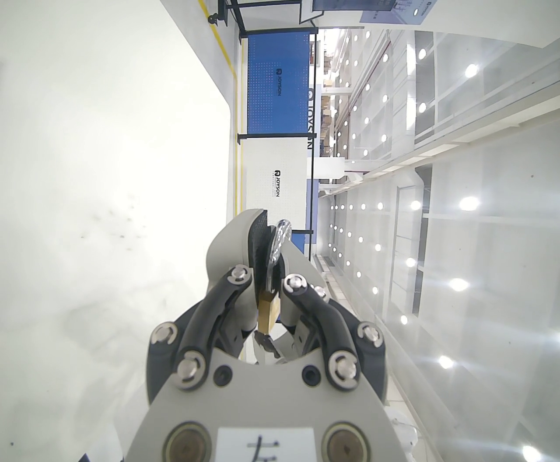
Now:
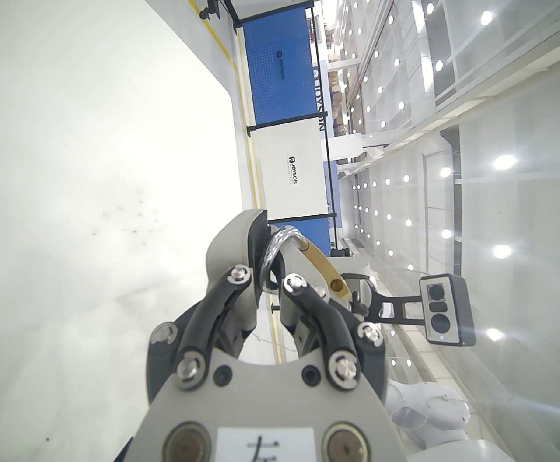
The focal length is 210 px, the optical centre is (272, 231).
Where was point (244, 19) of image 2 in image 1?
[250, 31]
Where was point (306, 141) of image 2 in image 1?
[293, 158]
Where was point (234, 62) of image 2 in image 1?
[234, 70]
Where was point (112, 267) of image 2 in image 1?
[98, 272]
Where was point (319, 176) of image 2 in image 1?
[301, 192]
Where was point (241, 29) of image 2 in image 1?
[246, 40]
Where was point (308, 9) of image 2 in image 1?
[312, 35]
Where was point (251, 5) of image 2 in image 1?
[260, 20]
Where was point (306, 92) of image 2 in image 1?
[299, 111]
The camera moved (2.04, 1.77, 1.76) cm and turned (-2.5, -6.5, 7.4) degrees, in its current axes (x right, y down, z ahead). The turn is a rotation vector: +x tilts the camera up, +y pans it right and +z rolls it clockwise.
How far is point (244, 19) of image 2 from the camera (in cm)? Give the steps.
In image 1: (250, 31)
Lens distortion: too large to triangulate
Depth by eye ≈ 277.8 cm
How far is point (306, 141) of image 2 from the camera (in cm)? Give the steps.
In image 1: (293, 158)
Lens distortion: small
With the camera's turn undone = (293, 158) rotated by (2.5, 6.5, -7.4) degrees = (307, 143)
Disparity in y = 143 - 141 = 2 px, too small to triangulate
Depth by eye ≈ 297.7 cm
